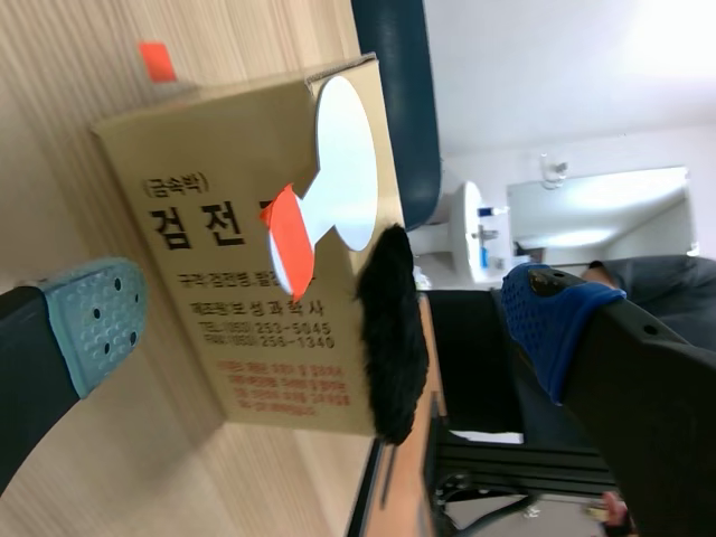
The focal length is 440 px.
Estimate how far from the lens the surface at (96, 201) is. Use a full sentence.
Relative to the camera, the surface at (96, 201) sits at a depth of 18.8 centimetres.
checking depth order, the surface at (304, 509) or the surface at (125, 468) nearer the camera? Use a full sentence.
Looking at the surface at (304, 509) and the surface at (125, 468), the camera sits closer to the surface at (125, 468).
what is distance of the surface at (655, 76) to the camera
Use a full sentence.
The picture puts the surface at (655, 76) at a depth of 182.4 centimetres.
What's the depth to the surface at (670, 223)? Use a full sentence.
In this image, the depth of the surface at (670, 223) is roughly 237.9 centimetres.
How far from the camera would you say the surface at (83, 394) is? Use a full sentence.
The camera depth at the surface at (83, 394) is 10.2 centimetres.
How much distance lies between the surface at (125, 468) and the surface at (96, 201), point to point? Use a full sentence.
Going straight from the surface at (125, 468) to the surface at (96, 201) covers 11.9 centimetres.
